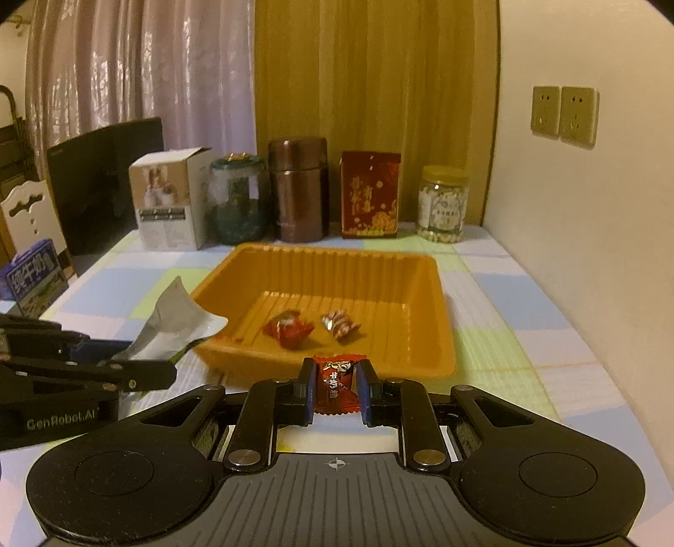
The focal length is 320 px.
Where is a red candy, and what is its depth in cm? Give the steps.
Location: (337, 381)
Edges: (339, 355), (340, 414)
Span in the image = √((340 − 339)² + (414 − 355)²) = 59 px
True span ≈ 2.5 cm
Distance = focal length × true span ÷ span in the image = 320 × 2.5 ÷ 59 = 13.6 cm
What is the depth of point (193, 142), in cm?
127.9
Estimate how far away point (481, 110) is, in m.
0.529
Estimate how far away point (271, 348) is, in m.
0.344
